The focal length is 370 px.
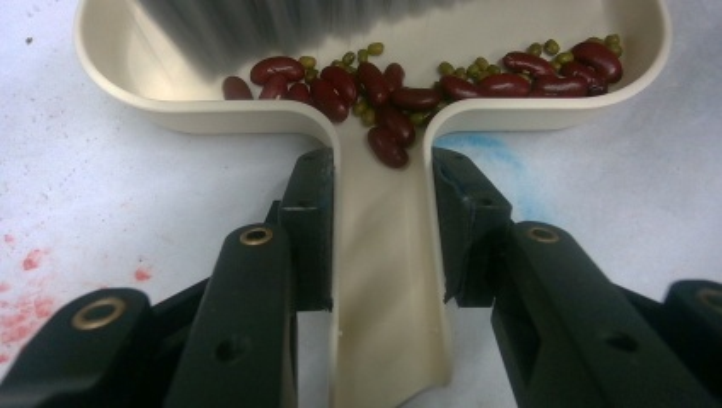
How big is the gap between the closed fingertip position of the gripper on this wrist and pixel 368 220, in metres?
0.010

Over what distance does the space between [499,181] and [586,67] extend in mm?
42

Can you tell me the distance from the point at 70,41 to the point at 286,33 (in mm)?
79

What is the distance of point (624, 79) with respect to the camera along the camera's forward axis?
0.106 metres

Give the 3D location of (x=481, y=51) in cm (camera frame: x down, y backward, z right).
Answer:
(-5.1, -12.4, 4.0)

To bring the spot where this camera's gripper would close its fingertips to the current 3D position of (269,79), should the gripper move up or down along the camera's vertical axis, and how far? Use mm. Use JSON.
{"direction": "up", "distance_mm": 33}

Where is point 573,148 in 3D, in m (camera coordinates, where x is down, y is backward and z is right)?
(-0.018, -0.118, 0.068)

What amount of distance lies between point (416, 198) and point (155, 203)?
7.9 cm

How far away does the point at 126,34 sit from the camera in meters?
0.114

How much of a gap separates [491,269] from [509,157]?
58 millimetres

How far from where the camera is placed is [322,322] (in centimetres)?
9.6

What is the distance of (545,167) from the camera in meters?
0.116

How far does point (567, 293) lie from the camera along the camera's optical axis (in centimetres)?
5.2

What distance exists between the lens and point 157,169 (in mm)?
116

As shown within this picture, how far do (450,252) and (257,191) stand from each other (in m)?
0.064

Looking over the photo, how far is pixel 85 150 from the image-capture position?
0.118 metres

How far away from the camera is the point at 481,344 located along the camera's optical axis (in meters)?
0.099

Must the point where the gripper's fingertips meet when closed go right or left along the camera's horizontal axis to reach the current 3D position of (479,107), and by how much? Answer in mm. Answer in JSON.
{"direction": "right", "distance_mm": 25}

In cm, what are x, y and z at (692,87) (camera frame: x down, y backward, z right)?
(-4.0, -12.4, 11.2)

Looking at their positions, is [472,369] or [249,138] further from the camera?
[249,138]

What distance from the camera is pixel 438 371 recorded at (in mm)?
92

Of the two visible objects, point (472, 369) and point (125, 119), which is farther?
point (125, 119)

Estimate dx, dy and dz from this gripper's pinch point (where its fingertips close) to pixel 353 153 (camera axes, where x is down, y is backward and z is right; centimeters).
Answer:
(-1.0, -0.1, -0.7)

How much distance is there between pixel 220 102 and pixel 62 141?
67 millimetres
